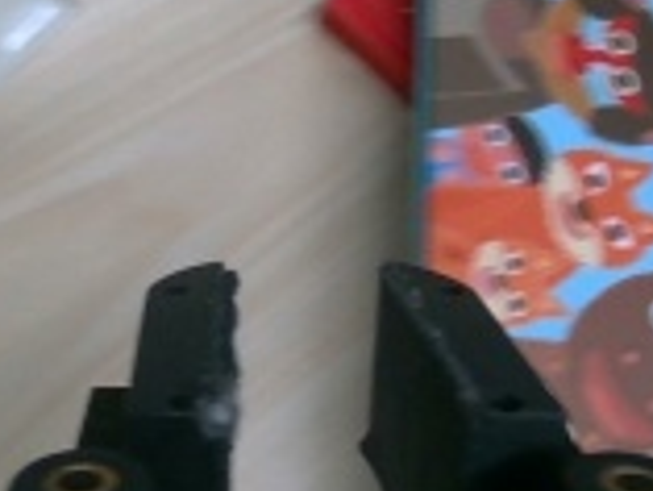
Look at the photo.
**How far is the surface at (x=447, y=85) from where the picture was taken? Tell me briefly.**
It's roughly 21.9 centimetres from the lens.

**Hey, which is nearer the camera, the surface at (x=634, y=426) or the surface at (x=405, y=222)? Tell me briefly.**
It's the surface at (x=634, y=426).

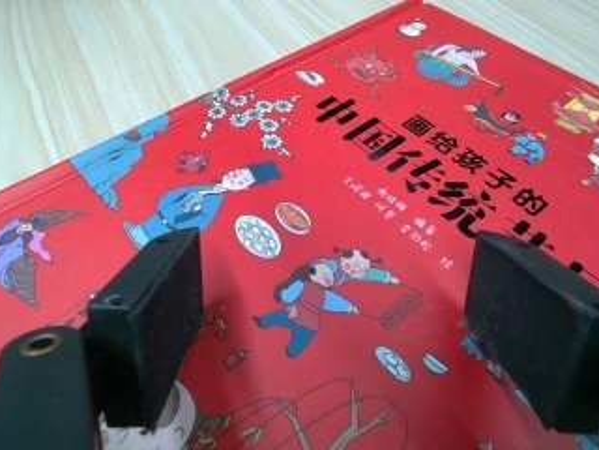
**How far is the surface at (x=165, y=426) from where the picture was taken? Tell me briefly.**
It's roughly 8.9 centimetres from the lens.

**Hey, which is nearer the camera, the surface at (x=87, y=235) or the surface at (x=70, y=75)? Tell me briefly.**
It's the surface at (x=87, y=235).

